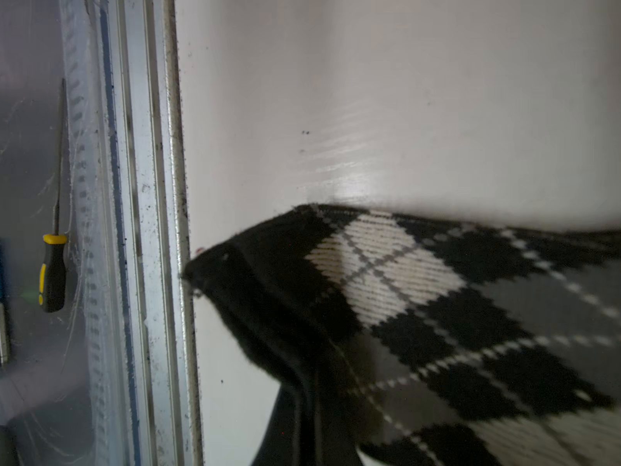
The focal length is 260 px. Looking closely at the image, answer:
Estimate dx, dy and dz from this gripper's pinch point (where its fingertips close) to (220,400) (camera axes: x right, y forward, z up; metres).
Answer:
(-0.046, 0.046, -0.036)

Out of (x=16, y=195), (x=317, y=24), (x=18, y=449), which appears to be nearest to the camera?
(x=317, y=24)

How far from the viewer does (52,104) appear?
0.697 ft

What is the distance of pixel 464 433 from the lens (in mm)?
74

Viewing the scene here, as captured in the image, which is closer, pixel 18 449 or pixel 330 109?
pixel 330 109

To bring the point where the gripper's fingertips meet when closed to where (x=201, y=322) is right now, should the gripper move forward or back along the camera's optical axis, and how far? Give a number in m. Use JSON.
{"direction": "forward", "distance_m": 0.050}

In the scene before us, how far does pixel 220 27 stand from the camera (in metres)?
0.12

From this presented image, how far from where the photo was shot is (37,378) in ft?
0.93

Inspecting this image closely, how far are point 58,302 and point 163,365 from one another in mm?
133

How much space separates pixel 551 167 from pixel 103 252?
24.5 cm

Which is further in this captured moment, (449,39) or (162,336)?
(162,336)

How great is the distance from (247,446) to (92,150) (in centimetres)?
20.6

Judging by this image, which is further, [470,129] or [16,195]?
[16,195]

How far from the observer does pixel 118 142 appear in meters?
0.17

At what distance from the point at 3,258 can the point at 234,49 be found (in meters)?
0.41

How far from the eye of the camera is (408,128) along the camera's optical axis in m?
0.09

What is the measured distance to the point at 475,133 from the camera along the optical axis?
76mm

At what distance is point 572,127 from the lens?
0.07 metres

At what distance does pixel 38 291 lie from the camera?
0.26 metres

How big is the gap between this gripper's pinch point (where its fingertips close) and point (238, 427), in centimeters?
7.0

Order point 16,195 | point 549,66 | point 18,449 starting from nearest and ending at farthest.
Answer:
point 549,66 < point 16,195 < point 18,449

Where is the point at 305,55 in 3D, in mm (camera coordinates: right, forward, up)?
(-2, 101, 65)

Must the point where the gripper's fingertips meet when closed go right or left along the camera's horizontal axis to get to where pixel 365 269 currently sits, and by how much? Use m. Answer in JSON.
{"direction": "right", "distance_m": 0.020}

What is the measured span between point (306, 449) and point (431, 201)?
0.07 metres

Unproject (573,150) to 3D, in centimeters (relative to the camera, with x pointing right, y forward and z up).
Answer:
(6.6, 6.7, 2.0)

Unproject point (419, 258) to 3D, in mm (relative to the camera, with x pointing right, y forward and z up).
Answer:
(31, 76, -7)

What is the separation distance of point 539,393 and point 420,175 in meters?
0.06
